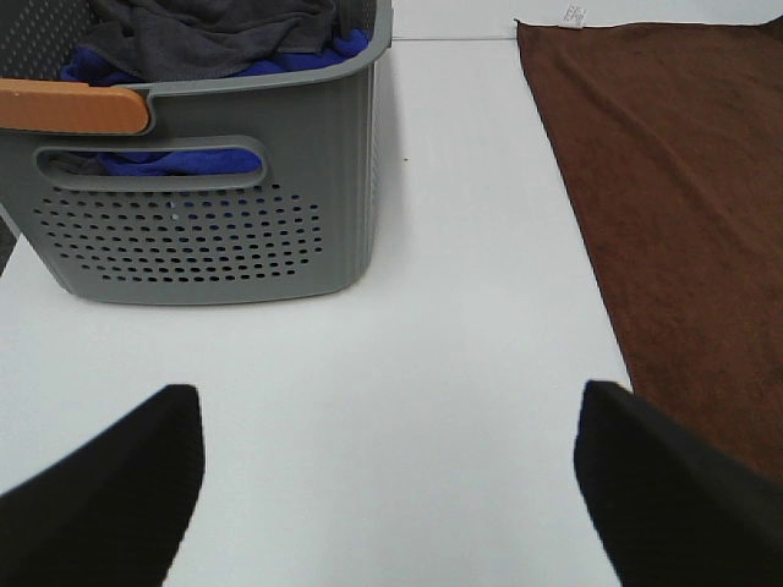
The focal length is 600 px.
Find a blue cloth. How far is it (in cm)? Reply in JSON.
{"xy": [88, 67], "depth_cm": 49.9}
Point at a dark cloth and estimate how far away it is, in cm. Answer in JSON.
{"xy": [662, 115], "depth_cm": 61.0}
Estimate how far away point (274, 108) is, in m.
0.307
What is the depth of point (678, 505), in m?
0.085
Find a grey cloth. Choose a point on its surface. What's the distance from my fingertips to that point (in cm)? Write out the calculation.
Where the fingertips would meet: pixel (388, 425), depth ≈ 12.1 cm
Grey cloth: pixel (155, 39), depth ≈ 51.8 cm
Ahead = object depth − fingertip depth = 51.8 − 12.1 = 39.7 cm
Right of the fingertips ≈ -19.8 cm
Down from the fingertips ≈ -22.5 cm
Distance = √(ahead² + right² + down²) = √(39.7² + (-19.8)² + (-22.5)²) = 49.7 cm
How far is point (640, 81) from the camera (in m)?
0.651
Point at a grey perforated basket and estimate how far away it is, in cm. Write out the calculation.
Pixel: (282, 231)
Edges: (41, 258), (373, 132)
Size in pixels = √((373 − 41)² + (258 − 132)²) = 355 px
Real size ≈ 23.4 cm
Distance = focal length × real size ÷ size in pixels = 600 × 23.4 ÷ 355 = 39.5 cm
